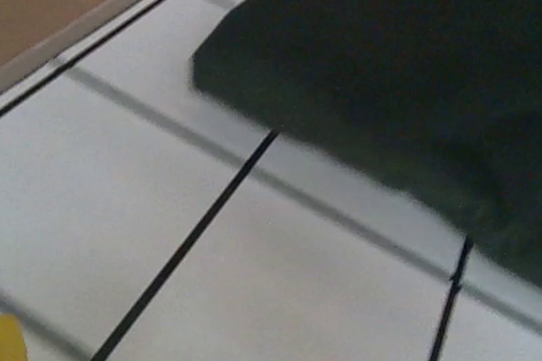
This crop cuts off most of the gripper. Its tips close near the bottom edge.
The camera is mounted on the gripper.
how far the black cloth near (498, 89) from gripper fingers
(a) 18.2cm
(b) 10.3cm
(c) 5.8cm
a

